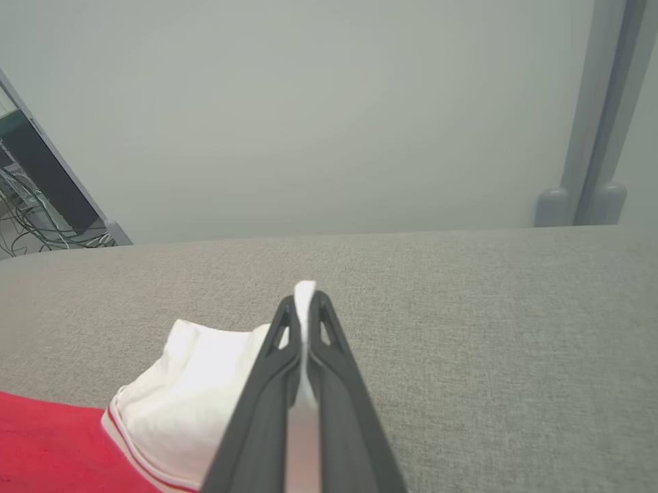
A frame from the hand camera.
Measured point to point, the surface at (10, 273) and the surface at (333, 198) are 50.4 centimeters apart.
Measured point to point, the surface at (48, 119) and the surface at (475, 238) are 77.0 centimeters apart.
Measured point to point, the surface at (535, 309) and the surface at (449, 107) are 36.9 centimeters apart.
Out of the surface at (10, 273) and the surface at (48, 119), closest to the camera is the surface at (10, 273).
